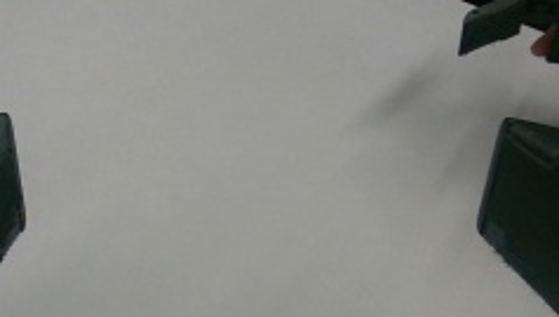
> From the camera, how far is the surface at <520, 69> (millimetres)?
436
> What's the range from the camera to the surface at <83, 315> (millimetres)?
196
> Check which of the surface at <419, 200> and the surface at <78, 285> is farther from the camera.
surface at <419, 200>
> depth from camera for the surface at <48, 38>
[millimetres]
323
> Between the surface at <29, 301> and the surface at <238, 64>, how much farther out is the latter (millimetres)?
158
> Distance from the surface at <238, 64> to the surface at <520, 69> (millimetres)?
236
